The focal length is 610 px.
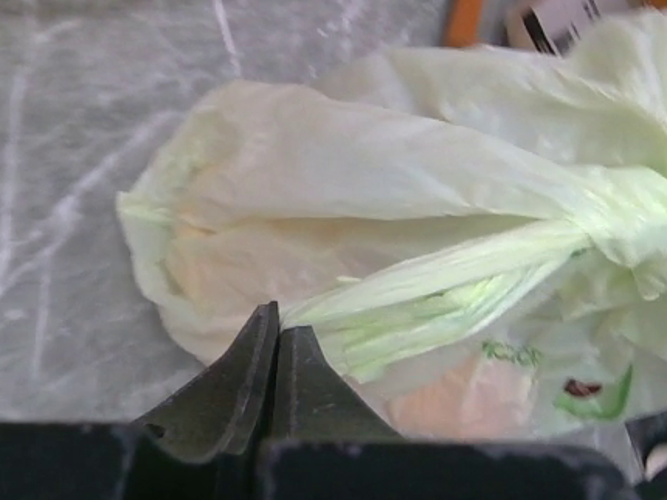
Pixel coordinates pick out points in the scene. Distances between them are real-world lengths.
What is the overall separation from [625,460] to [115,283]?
38.8 centimetres

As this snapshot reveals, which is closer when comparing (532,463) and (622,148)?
(532,463)

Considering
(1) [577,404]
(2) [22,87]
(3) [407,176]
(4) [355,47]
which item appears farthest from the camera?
(4) [355,47]

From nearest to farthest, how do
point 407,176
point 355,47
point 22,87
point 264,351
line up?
point 264,351
point 407,176
point 22,87
point 355,47

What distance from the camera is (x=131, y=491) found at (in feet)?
0.124

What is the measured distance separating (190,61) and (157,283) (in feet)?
0.500

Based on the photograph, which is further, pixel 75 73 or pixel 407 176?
pixel 75 73

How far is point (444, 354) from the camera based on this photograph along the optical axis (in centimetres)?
21.3

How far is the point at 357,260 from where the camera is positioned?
20.1cm

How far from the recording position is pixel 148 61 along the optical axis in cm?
33.8

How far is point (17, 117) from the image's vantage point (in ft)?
0.974

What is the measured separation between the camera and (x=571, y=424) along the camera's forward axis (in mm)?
253

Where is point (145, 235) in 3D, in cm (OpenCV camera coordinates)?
(-8.3, -0.7, 26.3)

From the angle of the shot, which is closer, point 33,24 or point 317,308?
point 317,308

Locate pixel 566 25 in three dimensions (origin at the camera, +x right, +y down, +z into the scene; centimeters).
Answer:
(15.7, -15.1, 41.4)

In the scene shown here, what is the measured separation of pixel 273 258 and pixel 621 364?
0.139 metres

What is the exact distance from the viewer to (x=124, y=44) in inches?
13.12

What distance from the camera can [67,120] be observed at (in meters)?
0.309

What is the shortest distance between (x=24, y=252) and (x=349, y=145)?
7.24 inches

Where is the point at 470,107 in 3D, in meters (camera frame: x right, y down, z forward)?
(0.047, -0.049, 0.211)

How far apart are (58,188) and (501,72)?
0.219m

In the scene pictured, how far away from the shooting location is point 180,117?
34.1 cm

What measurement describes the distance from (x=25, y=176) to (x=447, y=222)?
218 mm
